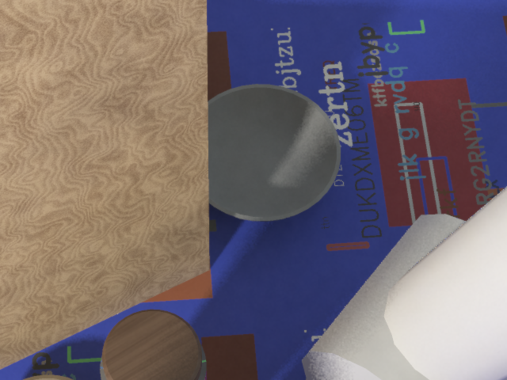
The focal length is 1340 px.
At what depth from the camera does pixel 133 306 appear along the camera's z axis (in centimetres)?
95.4

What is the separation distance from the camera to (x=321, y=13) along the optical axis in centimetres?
108.1

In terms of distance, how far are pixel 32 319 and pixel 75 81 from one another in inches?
9.97

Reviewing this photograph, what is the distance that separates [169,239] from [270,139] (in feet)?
0.519

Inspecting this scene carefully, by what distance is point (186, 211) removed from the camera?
87.3cm

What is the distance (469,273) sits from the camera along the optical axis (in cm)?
64.6

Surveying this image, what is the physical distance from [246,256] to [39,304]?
169 millimetres

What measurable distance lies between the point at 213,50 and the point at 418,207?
0.682 ft

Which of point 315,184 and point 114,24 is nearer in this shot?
point 114,24

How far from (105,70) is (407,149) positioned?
383 mm

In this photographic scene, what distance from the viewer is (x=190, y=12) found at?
688mm

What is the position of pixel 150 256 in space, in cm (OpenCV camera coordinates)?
(-6.9, 4.5, 90.2)

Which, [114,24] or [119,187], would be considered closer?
[114,24]

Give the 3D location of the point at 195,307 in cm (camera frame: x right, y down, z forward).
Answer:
(-4.1, 8.4, 95.4)

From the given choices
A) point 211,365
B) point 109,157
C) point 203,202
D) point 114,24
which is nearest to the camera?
point 114,24

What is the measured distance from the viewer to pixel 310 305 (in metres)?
0.957

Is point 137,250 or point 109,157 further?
point 137,250

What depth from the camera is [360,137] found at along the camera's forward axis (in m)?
1.026

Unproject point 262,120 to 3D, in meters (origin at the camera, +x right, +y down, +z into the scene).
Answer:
(0.007, -0.053, 1.020)

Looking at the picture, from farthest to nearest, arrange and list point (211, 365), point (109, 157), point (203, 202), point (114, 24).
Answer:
1. point (211, 365)
2. point (203, 202)
3. point (109, 157)
4. point (114, 24)

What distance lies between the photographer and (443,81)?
3.452 feet

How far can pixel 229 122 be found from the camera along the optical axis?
1.015 m

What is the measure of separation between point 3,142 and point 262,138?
1.139ft
